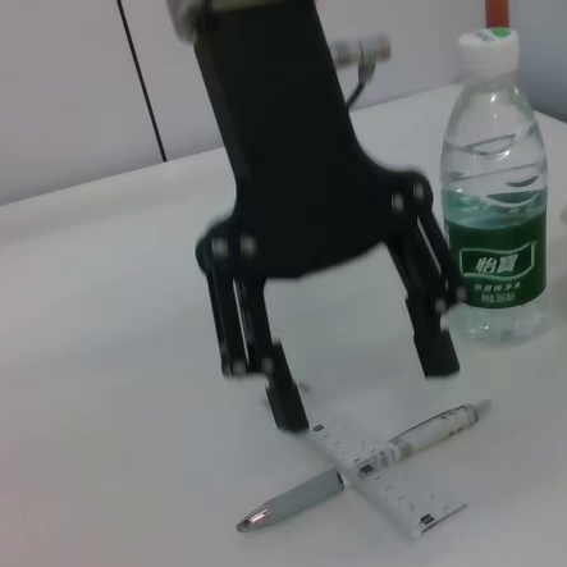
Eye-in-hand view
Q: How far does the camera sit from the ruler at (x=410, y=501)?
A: around 36.8 cm
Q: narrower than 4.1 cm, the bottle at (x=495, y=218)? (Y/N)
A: N
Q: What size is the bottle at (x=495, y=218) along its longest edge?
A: around 18.2 cm
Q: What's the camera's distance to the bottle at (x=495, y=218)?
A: around 43.2 cm
